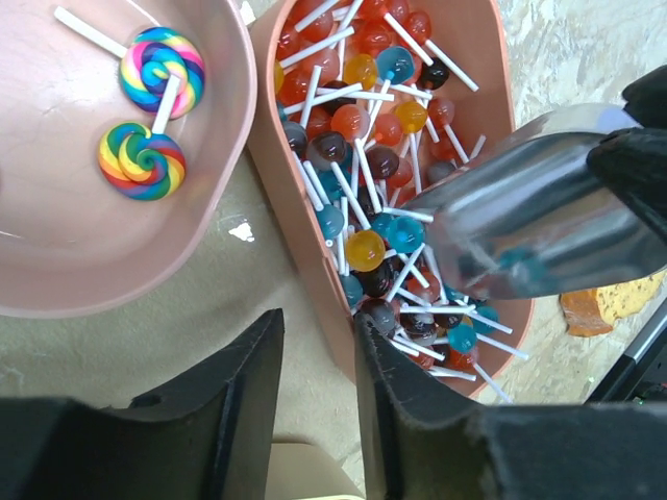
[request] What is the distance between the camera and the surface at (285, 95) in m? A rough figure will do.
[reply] The camera's distance to the surface at (285, 95) comes out to 0.15 m.
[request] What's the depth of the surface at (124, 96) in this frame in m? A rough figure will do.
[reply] The camera sees the surface at (124, 96) at a depth of 0.13 m.
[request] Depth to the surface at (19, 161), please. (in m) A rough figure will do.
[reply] The camera depth at the surface at (19, 161) is 0.12 m.
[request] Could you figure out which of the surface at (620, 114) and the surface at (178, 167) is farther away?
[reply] Looking at the surface at (620, 114) and the surface at (178, 167), the one further back is the surface at (178, 167).
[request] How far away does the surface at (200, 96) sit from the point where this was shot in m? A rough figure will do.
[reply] Along the camera's viewing axis, the surface at (200, 96) is 0.13 m out.
